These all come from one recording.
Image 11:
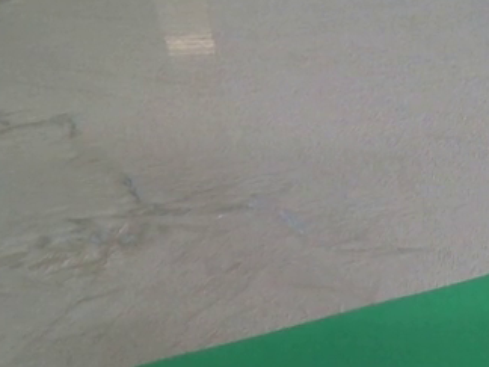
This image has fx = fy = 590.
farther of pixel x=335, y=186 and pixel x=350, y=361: Pixel x=335, y=186
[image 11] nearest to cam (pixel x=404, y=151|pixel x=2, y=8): Pixel x=404, y=151
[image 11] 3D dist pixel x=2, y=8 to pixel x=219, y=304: 22 centimeters
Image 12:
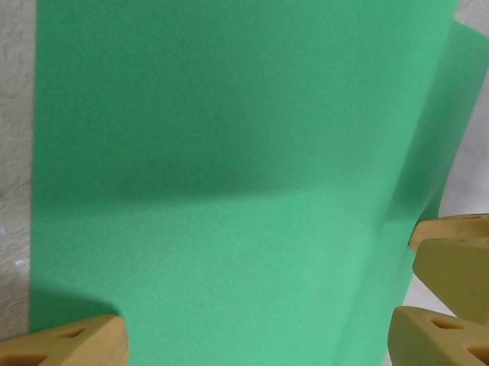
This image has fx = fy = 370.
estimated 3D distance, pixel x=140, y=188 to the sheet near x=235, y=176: 3 centimeters
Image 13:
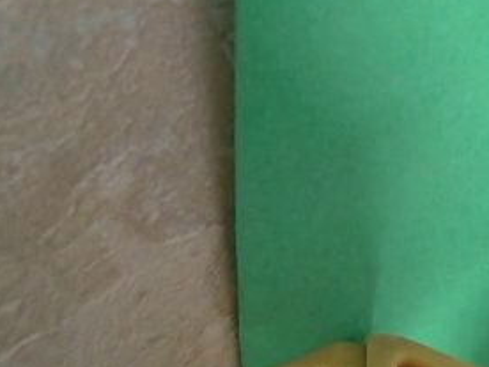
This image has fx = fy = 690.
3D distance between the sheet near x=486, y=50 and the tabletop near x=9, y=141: 5 centimeters
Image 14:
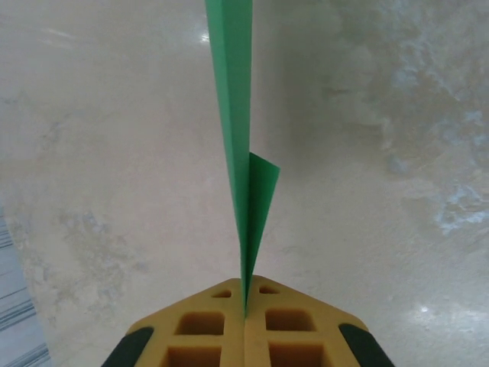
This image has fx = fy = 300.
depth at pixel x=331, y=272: 17 centimeters
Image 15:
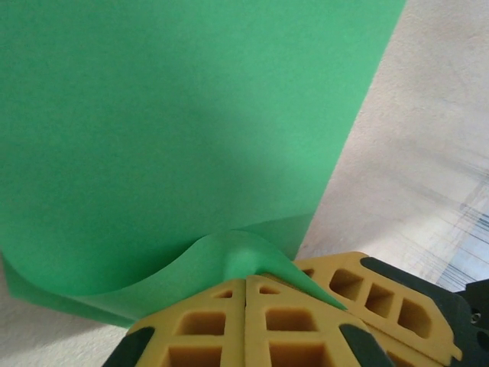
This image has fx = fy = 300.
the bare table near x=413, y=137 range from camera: 15 centimeters
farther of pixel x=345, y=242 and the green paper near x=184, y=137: Pixel x=345, y=242
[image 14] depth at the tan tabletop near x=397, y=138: 14 centimeters
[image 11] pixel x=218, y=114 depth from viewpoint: 25 centimeters
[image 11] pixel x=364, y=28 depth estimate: 28 centimeters
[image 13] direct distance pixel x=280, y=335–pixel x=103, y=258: 3 centimeters
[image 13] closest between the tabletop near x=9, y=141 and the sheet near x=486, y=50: The tabletop
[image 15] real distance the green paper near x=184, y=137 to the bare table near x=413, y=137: 13 centimeters
